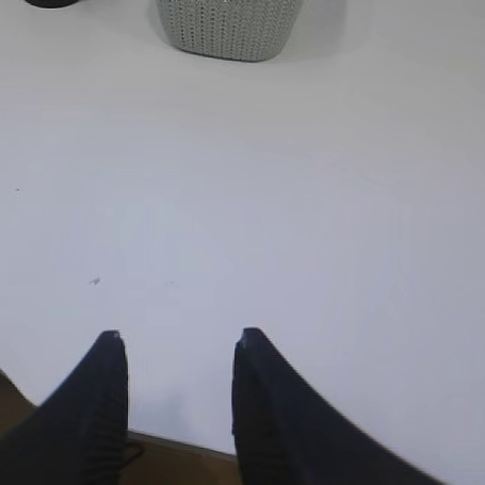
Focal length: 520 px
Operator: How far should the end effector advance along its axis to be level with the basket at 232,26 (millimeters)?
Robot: 435 millimeters more.
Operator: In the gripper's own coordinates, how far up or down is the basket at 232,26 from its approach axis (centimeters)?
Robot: You'd move 4.8 centimeters up.
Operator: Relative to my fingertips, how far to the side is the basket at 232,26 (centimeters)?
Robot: I'd say 6.2 centimeters to the right.
